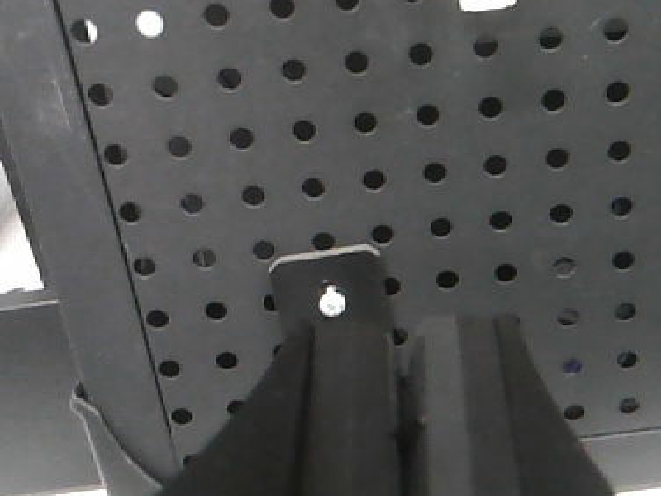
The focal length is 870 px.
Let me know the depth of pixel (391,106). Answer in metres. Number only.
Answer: 0.208
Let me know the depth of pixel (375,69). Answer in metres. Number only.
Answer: 0.204
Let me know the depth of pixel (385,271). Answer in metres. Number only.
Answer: 0.230
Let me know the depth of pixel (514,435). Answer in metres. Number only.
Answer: 0.086
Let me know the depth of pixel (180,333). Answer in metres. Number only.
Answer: 0.241
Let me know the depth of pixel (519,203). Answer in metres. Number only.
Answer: 0.218
